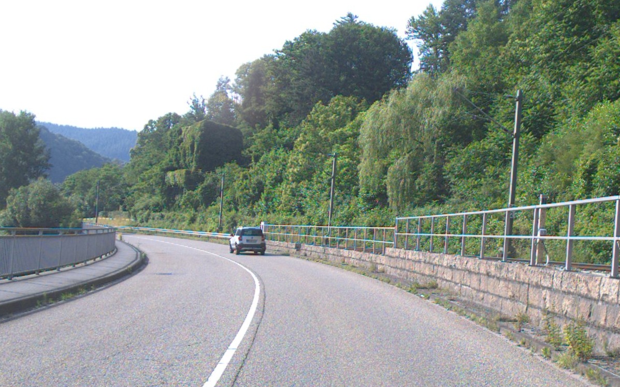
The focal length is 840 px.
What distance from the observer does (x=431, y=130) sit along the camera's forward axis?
198 ft

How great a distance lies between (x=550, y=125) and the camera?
5188 cm

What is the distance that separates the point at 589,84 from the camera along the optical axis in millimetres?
48491

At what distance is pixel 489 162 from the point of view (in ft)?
177

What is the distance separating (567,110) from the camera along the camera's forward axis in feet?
159

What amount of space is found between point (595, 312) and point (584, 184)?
28659 mm

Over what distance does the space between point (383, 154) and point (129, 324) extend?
52198 millimetres

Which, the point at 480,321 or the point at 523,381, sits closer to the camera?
the point at 523,381

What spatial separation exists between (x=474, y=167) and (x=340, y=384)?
4568 cm

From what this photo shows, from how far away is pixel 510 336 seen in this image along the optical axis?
1250 cm

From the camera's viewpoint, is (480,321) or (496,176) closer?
(480,321)

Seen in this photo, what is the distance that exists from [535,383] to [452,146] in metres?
49.8

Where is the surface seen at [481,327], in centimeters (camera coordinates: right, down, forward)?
(286, 213, 1374)

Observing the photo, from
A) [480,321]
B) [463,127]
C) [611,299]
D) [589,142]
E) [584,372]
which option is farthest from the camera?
[463,127]

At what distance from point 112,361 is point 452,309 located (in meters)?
8.85

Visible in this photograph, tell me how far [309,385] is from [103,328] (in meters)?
5.89

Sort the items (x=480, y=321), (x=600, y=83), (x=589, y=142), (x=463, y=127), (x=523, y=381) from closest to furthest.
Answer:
1. (x=523, y=381)
2. (x=480, y=321)
3. (x=589, y=142)
4. (x=600, y=83)
5. (x=463, y=127)

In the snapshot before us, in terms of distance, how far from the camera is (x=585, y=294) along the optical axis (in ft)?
37.8

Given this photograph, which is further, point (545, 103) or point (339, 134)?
point (339, 134)

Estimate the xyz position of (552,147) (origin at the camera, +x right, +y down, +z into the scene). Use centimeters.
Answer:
(1376, -253, 4678)

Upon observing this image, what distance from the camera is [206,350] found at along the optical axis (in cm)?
1087

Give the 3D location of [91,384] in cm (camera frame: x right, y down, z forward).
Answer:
(-217, 181, 843)

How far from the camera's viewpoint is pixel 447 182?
192 ft
